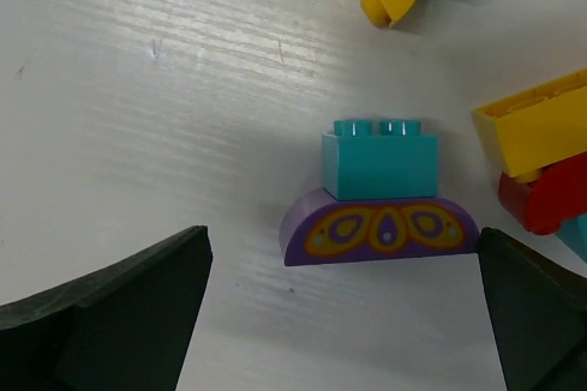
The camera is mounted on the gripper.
Which direction and how far sideways to align the fingertips with the teal brick at [389, 161]? Right by 15 mm.
Distance from the jaw tips to the teal brick at [389, 161] along the approach axis? 18 mm.
